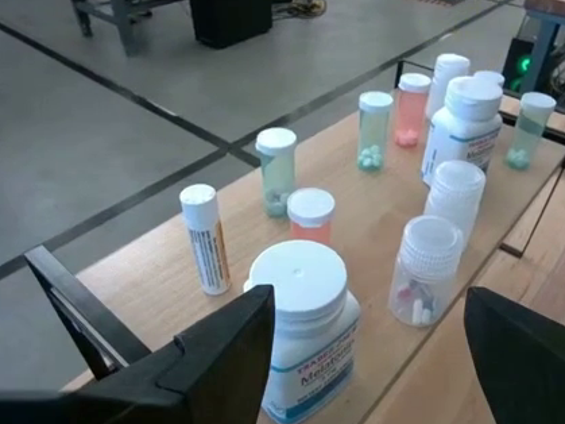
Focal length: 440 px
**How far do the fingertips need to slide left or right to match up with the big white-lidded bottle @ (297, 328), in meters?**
left 0.026

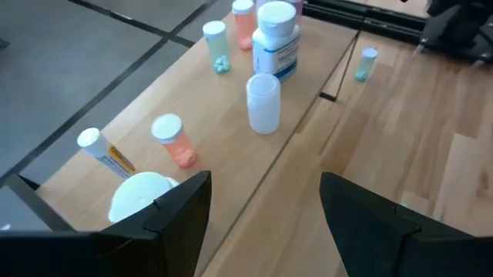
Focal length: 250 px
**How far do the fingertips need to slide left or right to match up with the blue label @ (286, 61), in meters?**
right 0.033

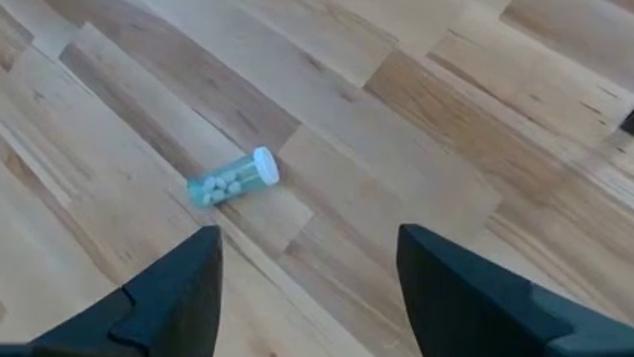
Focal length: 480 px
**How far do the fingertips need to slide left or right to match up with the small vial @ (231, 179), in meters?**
left 0.040

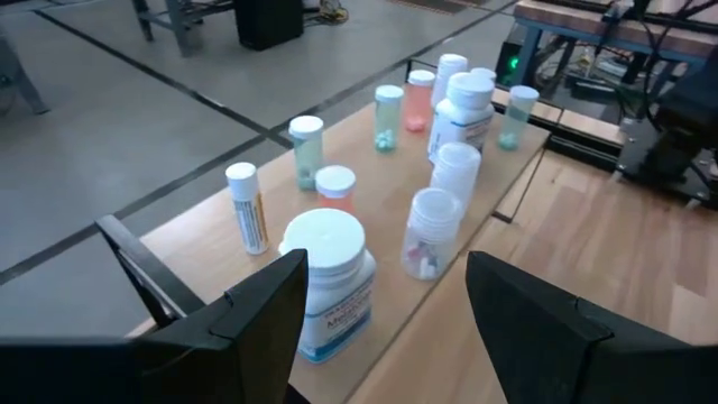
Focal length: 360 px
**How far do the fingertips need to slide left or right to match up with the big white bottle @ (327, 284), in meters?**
left 0.026

